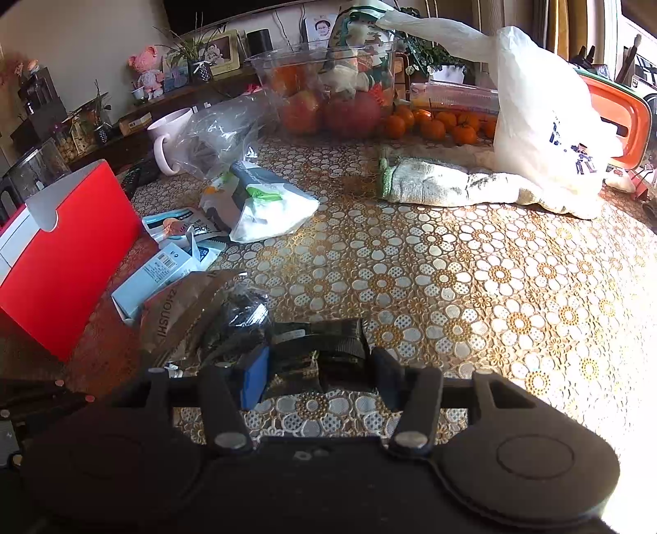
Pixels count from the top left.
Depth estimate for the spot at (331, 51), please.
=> 0.319 meters.
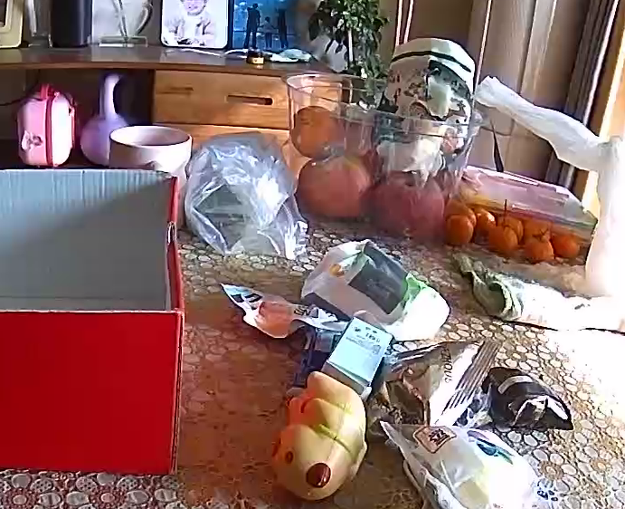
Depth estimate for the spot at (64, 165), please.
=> 1.817 meters.
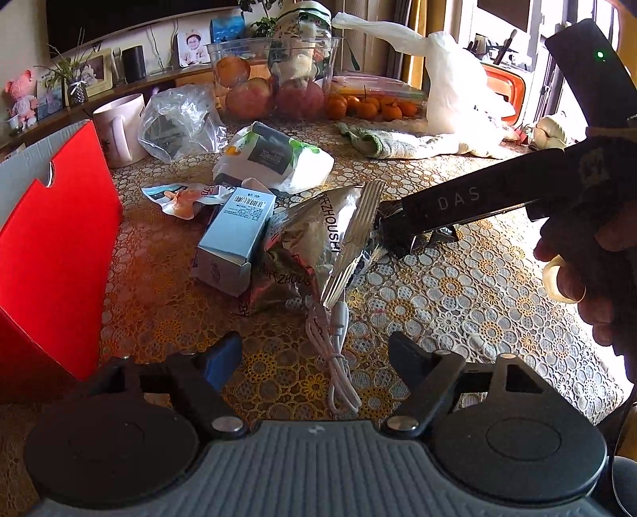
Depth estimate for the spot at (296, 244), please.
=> 0.162 meters.
